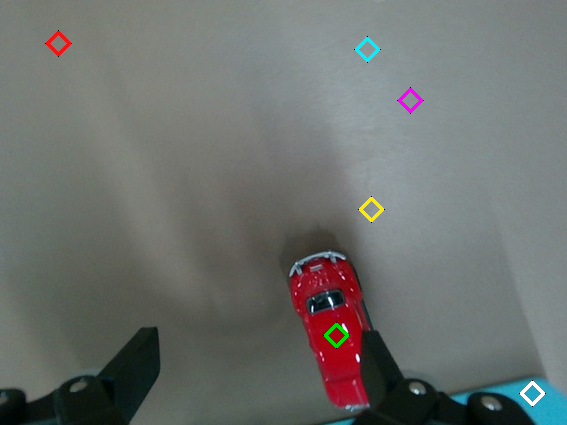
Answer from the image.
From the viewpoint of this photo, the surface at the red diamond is 231 millimetres away.
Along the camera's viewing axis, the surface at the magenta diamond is 216 millimetres out.
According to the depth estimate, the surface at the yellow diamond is 229 millimetres from the camera.
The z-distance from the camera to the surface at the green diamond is 202 millimetres.
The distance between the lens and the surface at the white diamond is 221 millimetres.
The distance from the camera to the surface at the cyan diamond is 213 millimetres.
